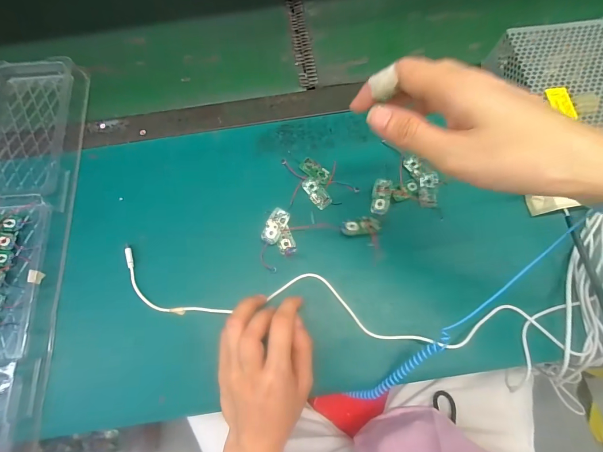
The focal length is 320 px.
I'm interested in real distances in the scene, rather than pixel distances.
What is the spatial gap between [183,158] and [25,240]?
189 millimetres

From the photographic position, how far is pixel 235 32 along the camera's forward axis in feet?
1.445

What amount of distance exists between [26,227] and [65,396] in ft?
0.605

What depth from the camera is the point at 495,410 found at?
450 millimetres

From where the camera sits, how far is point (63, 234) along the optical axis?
337mm

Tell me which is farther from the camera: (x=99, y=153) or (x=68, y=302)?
(x=99, y=153)

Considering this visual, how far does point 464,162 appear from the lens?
0.616 ft

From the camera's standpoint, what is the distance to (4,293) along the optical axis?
310mm

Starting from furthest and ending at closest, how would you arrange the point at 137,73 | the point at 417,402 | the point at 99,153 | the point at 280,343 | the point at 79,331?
1. the point at 417,402
2. the point at 137,73
3. the point at 99,153
4. the point at 79,331
5. the point at 280,343

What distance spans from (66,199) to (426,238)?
15.64 inches

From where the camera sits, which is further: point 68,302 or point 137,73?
point 137,73

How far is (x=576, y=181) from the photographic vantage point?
170 millimetres

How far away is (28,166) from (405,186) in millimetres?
430

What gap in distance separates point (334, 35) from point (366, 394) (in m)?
0.429

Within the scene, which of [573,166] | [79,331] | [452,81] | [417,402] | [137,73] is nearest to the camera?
[573,166]

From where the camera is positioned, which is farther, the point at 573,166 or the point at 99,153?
the point at 99,153

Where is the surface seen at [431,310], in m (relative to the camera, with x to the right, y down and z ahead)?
(0.127, 0.084, 0.324)

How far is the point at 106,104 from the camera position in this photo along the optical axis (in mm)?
399

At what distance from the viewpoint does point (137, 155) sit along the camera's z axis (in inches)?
14.63

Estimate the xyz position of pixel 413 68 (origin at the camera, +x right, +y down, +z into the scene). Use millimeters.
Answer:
(68, -97, 208)

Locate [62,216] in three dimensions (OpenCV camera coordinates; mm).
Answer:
(-264, -10, 341)

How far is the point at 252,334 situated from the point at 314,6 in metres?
0.443

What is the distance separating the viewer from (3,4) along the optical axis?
0.631 m
